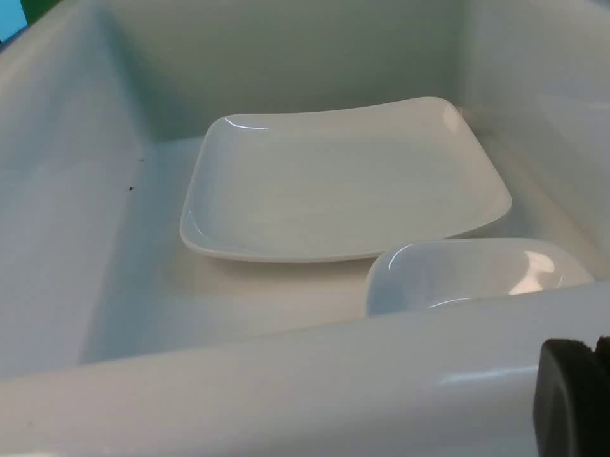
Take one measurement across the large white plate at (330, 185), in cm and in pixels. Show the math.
Physical size: about 24.9 cm
Edge pixels: (186, 196), (494, 168)
Apparent size = sqrt((494 - 186)^2 + (196 - 168)^2) = 309 px
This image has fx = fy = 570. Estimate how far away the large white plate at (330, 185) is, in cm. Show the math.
Depth = focal length * physical size / apparent size = 570 * 24.9 / 309 = 45.9 cm
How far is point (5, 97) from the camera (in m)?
0.320
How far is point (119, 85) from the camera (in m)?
0.526
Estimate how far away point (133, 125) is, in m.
0.543
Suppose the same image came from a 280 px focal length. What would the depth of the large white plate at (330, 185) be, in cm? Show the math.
Depth = focal length * physical size / apparent size = 280 * 24.9 / 309 = 22.6 cm
